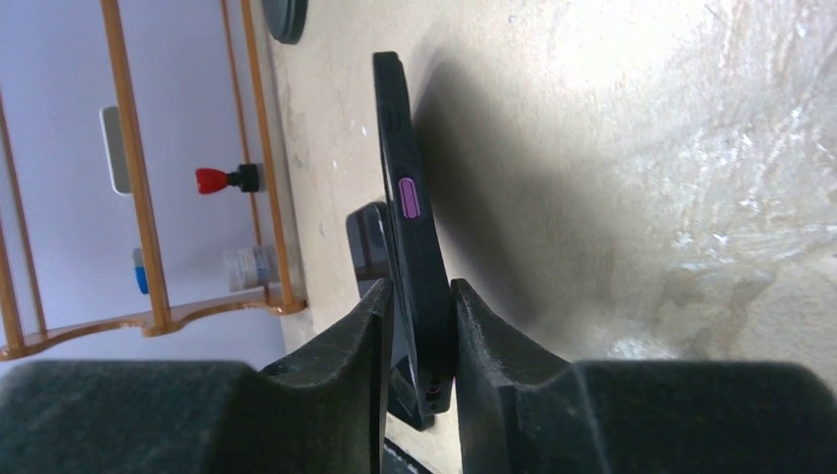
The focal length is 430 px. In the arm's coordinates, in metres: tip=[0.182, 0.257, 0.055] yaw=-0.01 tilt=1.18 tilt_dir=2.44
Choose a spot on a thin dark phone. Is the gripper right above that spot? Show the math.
Thin dark phone: at (367, 221)
Spot straight below the gripper: (525, 267)
Error right in the picture ~ -0.138 m
Error up in the picture ~ -0.005 m (as if seen from straight overhead; perspective puts the point's pixel above the landing spot)
Picture right, in the arm's axes = (cos(yaw), sin(yaw)) = (cos(-0.01), sin(-0.01)) = (1.000, -0.010)
Picture up, in the arm's axes = (-sin(yaw), cos(yaw)) = (0.010, 1.000)
Move = error right * picture right + error up * picture up = -0.138 * (1.000, -0.010) + (-0.005) * (0.010, 1.000) = (-0.138, -0.004) m
Goal = tip + move = (0.182, 0.257) + (-0.138, -0.004) = (0.044, 0.253) m
Distance to move = sqrt((-0.138)**2 + (-0.004)**2) = 0.138 m
Lined up (within 0.02 m)? 0.138 >= 0.02, so no
